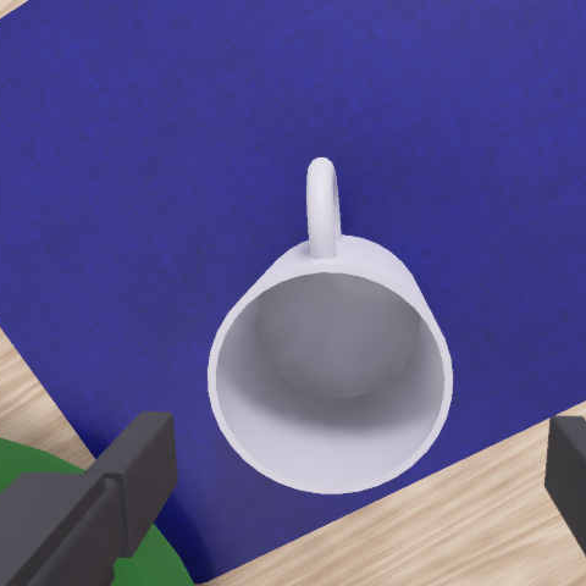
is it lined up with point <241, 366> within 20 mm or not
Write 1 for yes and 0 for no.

0

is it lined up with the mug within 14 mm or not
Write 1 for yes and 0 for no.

0

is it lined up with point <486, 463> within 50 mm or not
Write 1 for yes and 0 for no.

0

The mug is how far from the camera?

277 mm

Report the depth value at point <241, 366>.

231 mm

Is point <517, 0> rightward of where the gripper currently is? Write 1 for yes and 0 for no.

1

